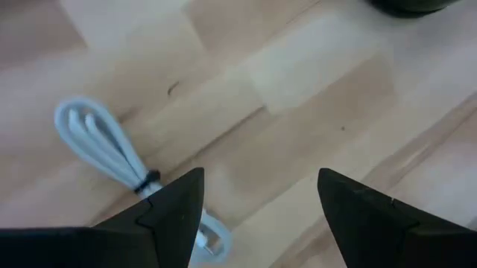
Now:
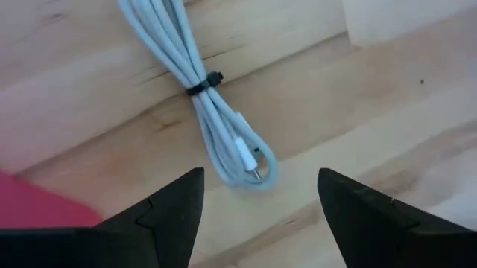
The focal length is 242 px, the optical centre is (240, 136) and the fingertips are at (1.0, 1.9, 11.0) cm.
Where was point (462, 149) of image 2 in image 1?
[397, 177]
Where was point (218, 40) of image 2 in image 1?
[155, 140]
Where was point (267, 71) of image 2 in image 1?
[203, 154]
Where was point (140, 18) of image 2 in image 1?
[79, 142]
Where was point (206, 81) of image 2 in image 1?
[146, 179]
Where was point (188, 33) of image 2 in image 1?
[124, 143]
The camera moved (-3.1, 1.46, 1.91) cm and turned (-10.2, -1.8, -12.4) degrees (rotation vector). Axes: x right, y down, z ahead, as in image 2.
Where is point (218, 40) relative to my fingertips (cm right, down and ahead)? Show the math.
In image 1: (155, 140)
Lens distortion: small
Corrected for the turn = (155, 140) rotated by (10.2, 1.8, 12.4) degrees = (168, 79)
Parallax in x = 168 - 218 = -50 px
Pixels from centre = 168 - 240 = -72 px
Depth = (focal length * move right - pixels from centre * move ahead) / parallax = (242 * (-3.1) - (-72) * 1.91) / (-50) = (-750.2 - (-137.52)) / (-50) = -612.68 / (-50) = 12.3 cm
Right of the camera = (x - centre x) * depth / focal length = (218 - 240) * 12.3 / 242 = -1.1 cm
Down from the camera = (y - centre y) * depth / focal length = (40 - 136) * 12.3 / 242 = -4.9 cm
Offset = (right, down, depth) - fingertips = (-1.1, -4.9, 12.3) - (1.0, 1.9, 11.0) = (-2.1, -6.8, 1.3) cm
Would closing now pinch that exact spot? no
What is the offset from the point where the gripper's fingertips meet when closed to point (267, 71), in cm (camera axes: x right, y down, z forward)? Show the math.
In image 1: (203, 154)
Lens distortion: small
Corrected for the turn = (203, 154) rotated by (10.2, 1.8, 12.4) degrees = (212, 104)
Parallax in x = 212 - 267 = -55 px
Pixels from centre = 212 - 240 = -28 px
Depth = (focal length * move right - pixels from centre * move ahead) / parallax = (242 * (-3.1) - (-28) * 1.91) / (-55) = (-750.2 - (-53.48)) / (-55) = -696.72 / (-55) = 12.7 cm
Right of the camera = (x - centre x) * depth / focal length = (267 - 240) * 12.7 / 242 = 1.4 cm
Down from the camera = (y - centre y) * depth / focal length = (71 - 136) * 12.7 / 242 = -3.4 cm
Offset = (right, down, depth) - fingertips = (1.4, -3.4, 12.7) - (1.0, 1.9, 11.0) = (0.4, -5.3, 1.7) cm
Would closing now pinch that exact spot? no
